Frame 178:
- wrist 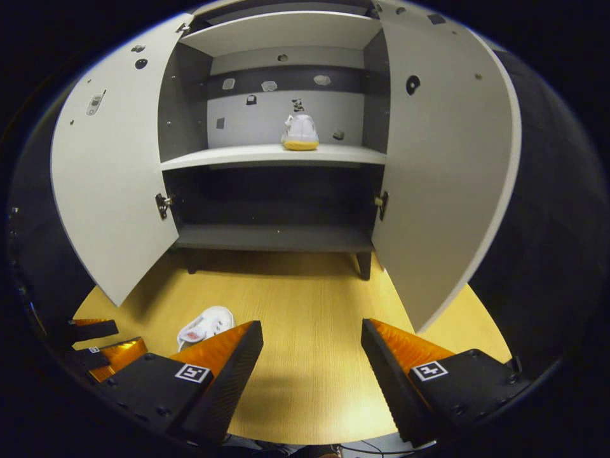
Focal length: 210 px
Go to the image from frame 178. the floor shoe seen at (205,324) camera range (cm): 29.3
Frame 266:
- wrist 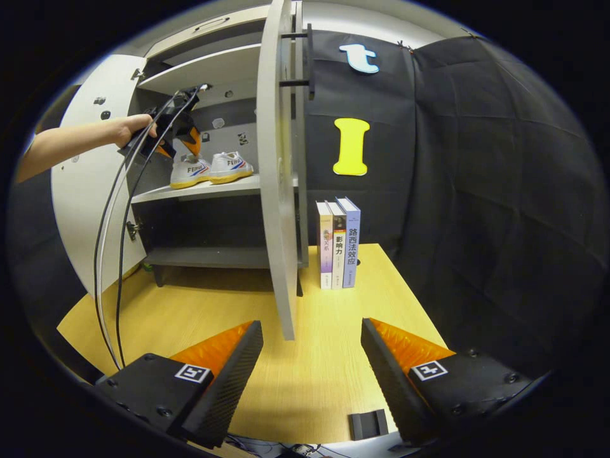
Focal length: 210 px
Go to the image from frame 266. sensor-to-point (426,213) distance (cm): 84.6
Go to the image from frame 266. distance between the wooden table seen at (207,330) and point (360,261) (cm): 54.5
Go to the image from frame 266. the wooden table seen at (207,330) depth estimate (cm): 39.1
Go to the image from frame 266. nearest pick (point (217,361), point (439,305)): point (217,361)
